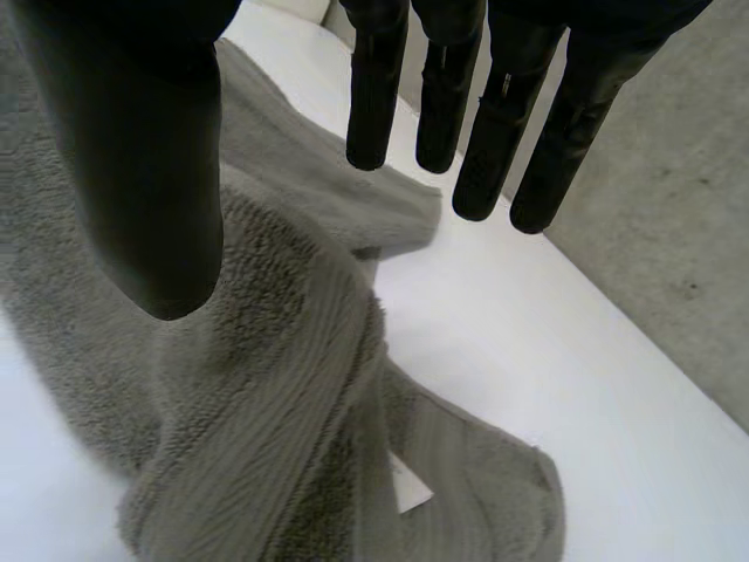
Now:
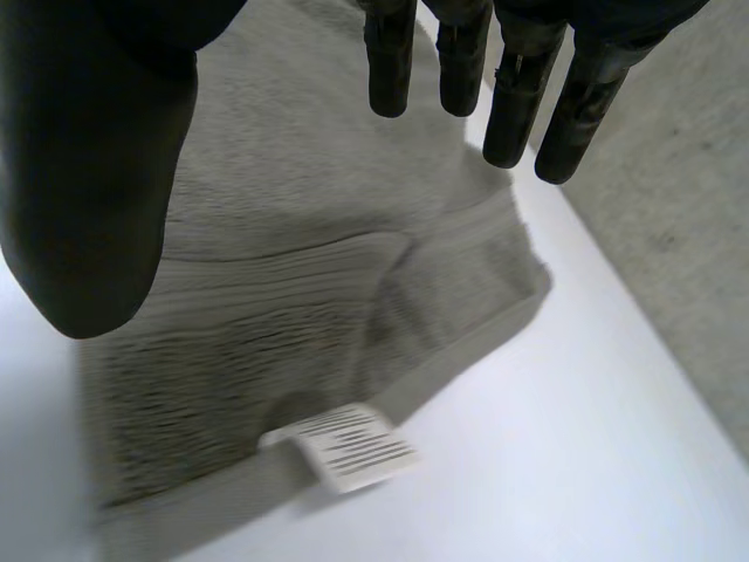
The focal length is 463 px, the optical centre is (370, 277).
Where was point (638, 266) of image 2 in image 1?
[663, 319]
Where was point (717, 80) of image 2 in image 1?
[696, 114]
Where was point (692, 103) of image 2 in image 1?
[676, 141]
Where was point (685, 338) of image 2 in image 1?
[739, 394]
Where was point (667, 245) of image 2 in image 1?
[690, 291]
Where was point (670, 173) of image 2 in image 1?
[672, 216]
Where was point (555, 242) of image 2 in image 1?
[561, 316]
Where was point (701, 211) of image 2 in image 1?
[718, 250]
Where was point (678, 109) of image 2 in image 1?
[663, 149]
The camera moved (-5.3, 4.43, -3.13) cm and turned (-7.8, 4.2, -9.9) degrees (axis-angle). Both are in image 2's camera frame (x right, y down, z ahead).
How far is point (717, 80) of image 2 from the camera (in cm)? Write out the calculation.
Same point in image 1: (696, 114)
Lens distortion: small
With the camera's turn undone = (696, 114) rotated by (7.8, -4.2, 9.9) degrees = (690, 107)
Disparity in x = 690 - 717 = -27 px
Pixels from centre = 690 - 370 = 320 px
Depth = (focal length × move right - pixels from centre × move ahead) / disparity = (463 × (-5.3) - 320 × (-3.13)) / (-27) = (-2453.9 - (-1001.6)) / (-27) = -1452.3 / (-27) = 53.8 cm
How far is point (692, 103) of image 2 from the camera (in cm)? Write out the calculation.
Same point in image 1: (676, 141)
Lens distortion: small
With the camera's turn undone = (676, 141) rotated by (7.8, -4.2, 9.9) degrees = (665, 131)
Disparity in y = 131 - 103 = 28 px
Pixels from centre = 131 - 277 = -146 px
Depth = (focal length × move down - pixels from centre × move ahead) / disparity = (463 × 4.43 - (-146) × (-3.13)) / 28 = (2051.09 - 456.98) / 28 = 1594.11 / 28 = 56.9 cm
